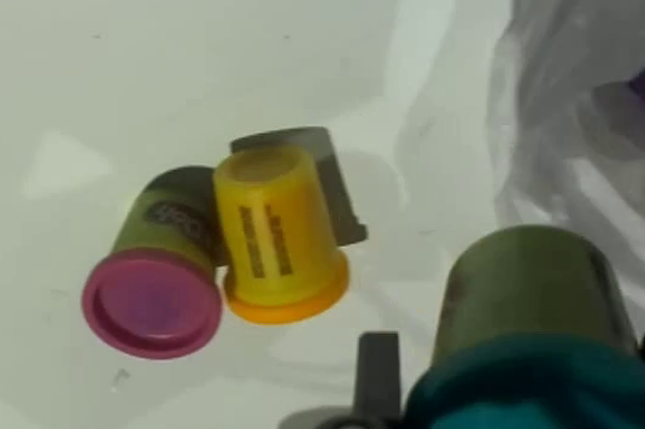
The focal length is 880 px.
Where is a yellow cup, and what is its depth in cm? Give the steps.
Location: (287, 280)
Edges: (273, 147), (290, 322)
Size in pixels = √((290 − 273)² + (322 − 147)²) = 176 px
Physical size ≈ 6.6 cm
Distance = focal length × physical size ÷ size in pixels = 880 × 6.6 ÷ 176 = 33.0 cm
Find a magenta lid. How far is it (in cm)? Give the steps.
Location: (147, 294)
Edges: (90, 273), (212, 334)
Size in pixels = √((212 − 90)² + (334 − 273)²) = 136 px
Physical size ≈ 4.9 cm
Distance = focal length × physical size ÷ size in pixels = 880 × 4.9 ÷ 136 = 31.7 cm
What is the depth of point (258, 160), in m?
0.329
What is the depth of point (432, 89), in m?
0.330
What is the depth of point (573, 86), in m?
0.230
